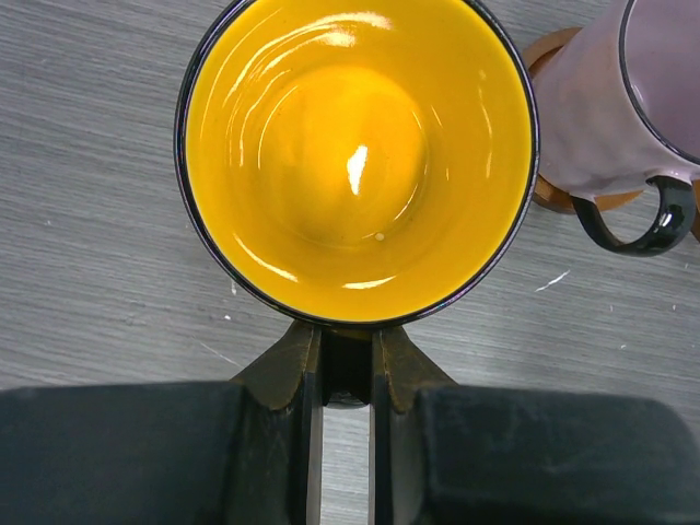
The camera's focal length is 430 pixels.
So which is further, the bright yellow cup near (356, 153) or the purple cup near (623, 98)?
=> My answer is the purple cup.
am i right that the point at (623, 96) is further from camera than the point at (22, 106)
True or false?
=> false
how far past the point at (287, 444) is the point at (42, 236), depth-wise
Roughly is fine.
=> Looks like 17 cm.
